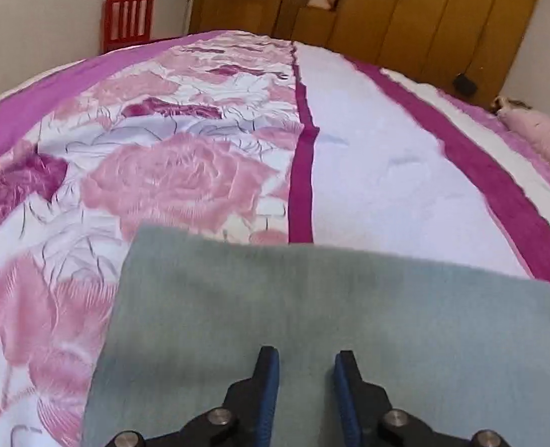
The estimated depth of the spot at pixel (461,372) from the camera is 115 millimeters.
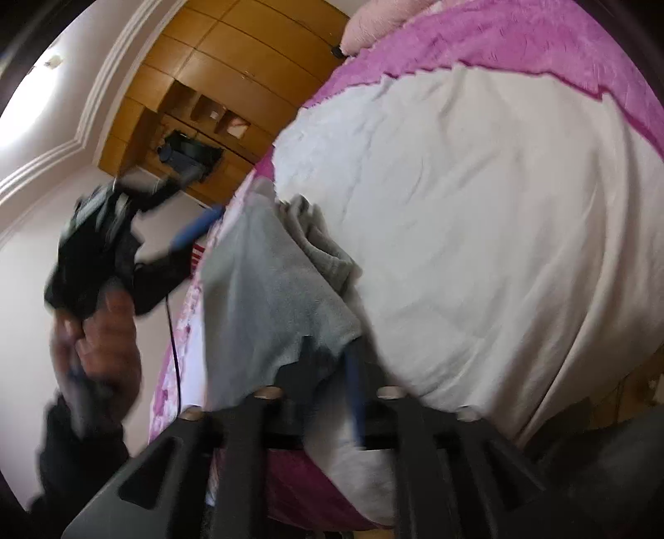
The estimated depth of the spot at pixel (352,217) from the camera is 197 millimeters.
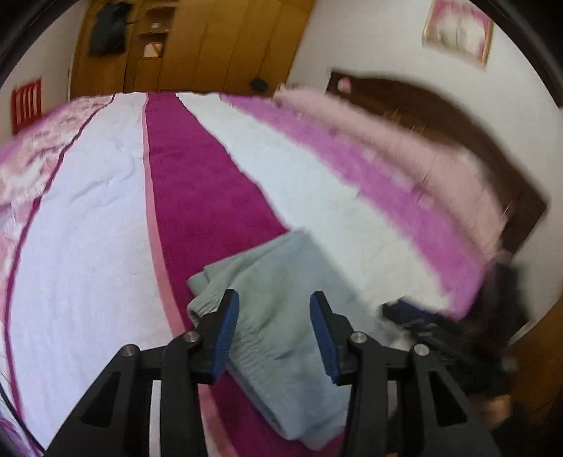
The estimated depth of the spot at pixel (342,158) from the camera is 690 millimeters.
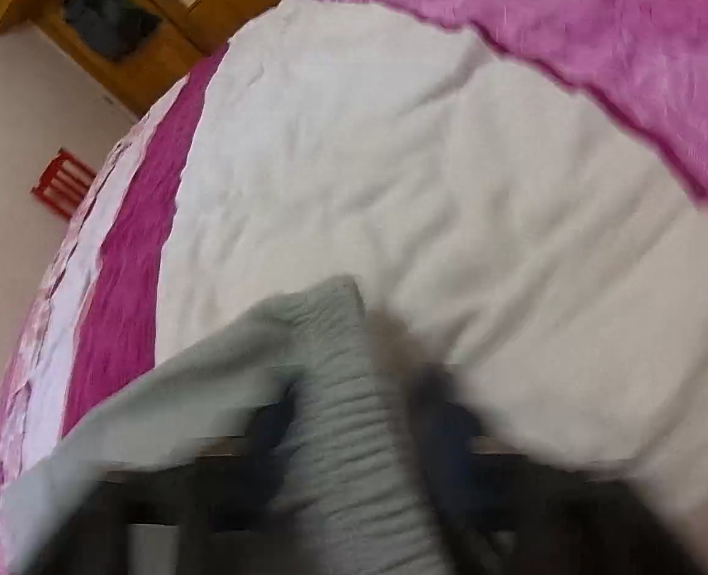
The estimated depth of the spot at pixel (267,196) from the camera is 221 millimeters.
